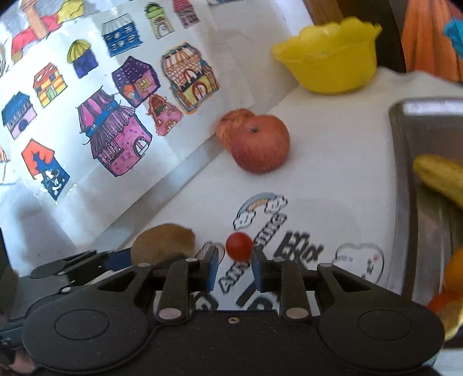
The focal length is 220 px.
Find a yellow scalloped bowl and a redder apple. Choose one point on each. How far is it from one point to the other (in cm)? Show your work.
Yellow scalloped bowl: pixel (332, 57), depth ≈ 24.3 cm
Redder apple: pixel (261, 143), depth ≈ 22.3 cm
Gap across the image ≈ 18.7 cm
Depth gap = 24.3 - 22.3 = 2.0 cm
Straight-line distance = √(gap across the image² + depth gap²) = √(18.7² + 2.0²) = 18.8 cm
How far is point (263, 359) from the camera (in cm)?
4.0
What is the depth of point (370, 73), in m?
0.27
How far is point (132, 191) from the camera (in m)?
0.26
